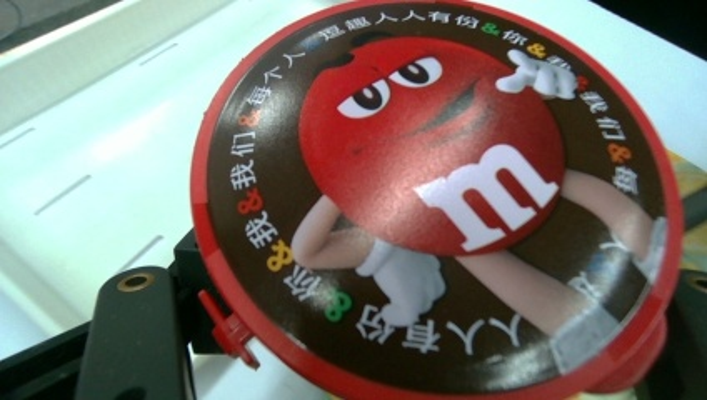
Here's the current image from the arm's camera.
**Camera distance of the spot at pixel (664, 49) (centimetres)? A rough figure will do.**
~38 cm

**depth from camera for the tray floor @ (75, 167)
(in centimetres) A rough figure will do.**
~23 cm

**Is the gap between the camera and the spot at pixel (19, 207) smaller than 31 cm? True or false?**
true

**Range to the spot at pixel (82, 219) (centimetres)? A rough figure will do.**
~21 cm

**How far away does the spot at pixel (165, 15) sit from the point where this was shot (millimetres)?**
~279 mm

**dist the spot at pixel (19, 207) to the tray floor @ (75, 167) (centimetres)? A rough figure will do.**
~4 cm

